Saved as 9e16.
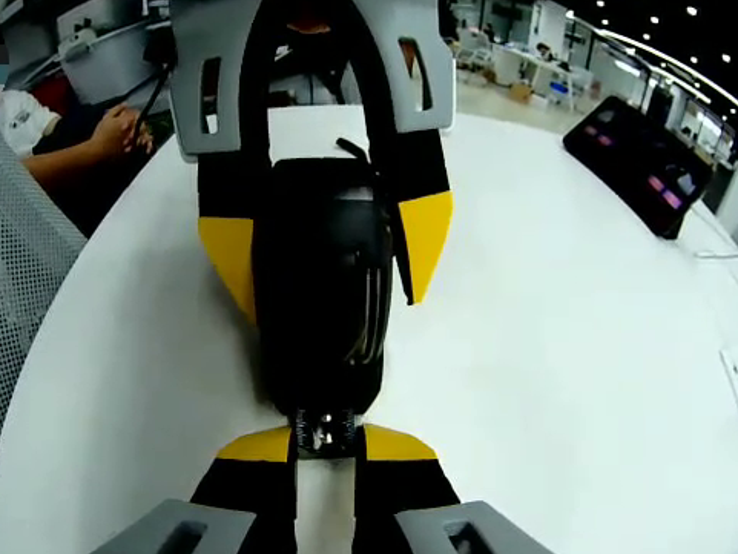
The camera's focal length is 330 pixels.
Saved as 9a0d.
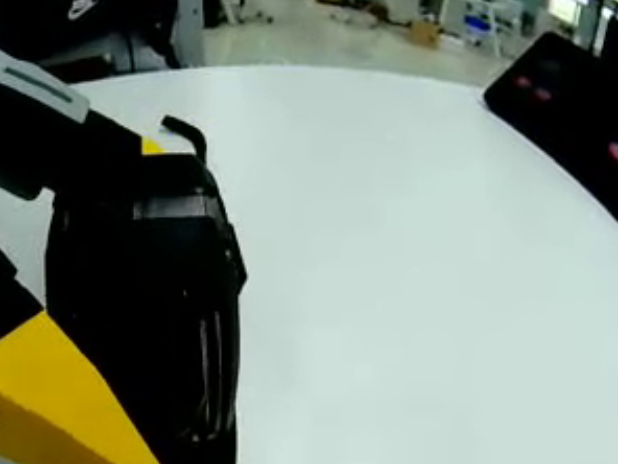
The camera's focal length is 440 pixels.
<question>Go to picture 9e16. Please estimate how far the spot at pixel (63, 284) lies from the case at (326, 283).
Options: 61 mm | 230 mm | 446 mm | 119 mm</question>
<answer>230 mm</answer>
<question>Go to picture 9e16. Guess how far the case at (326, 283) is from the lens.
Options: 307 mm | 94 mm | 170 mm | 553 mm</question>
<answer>94 mm</answer>
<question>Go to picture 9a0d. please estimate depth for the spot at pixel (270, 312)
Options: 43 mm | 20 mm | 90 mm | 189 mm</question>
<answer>189 mm</answer>
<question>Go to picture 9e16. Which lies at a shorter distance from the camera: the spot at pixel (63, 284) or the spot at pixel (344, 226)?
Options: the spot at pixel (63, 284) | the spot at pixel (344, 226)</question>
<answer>the spot at pixel (344, 226)</answer>
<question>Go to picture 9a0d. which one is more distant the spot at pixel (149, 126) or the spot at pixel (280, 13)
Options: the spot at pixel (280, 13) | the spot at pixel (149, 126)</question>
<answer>the spot at pixel (280, 13)</answer>
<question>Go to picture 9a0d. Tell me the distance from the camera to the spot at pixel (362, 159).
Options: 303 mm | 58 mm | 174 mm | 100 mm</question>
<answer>303 mm</answer>
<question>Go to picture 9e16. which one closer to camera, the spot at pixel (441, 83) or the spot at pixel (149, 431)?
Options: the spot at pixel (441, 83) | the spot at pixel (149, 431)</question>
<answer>the spot at pixel (441, 83)</answer>
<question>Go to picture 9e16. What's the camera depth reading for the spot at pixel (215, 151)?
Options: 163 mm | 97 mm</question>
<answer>97 mm</answer>
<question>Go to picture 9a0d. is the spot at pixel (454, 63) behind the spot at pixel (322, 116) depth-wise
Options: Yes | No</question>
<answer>Yes</answer>
